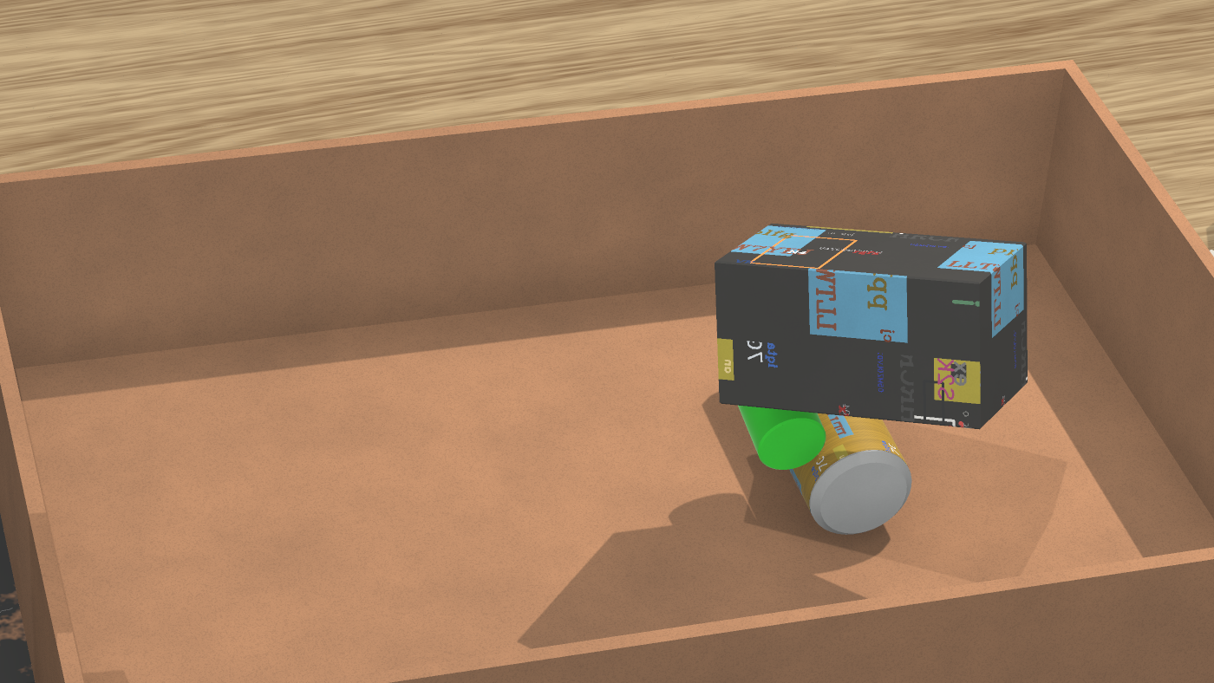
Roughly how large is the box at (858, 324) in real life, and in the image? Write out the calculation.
True size ≈ 14.7 cm
Endpoints: (716, 314), (1026, 337)
Size in the image = √((1026 − 716)² + (337 − 314)²) = 311 px
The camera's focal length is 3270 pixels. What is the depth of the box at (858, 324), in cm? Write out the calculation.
Depth = focal length × true size / size in the image = 3270 × 14.7 / 311 = 154.6 cm
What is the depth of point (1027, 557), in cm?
162.3
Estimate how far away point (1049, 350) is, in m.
1.761
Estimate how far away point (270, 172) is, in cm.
166.7
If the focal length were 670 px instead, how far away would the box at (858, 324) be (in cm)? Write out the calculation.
Depth = focal length × true size / size in the image = 670 × 14.7 / 311 = 31.7 cm
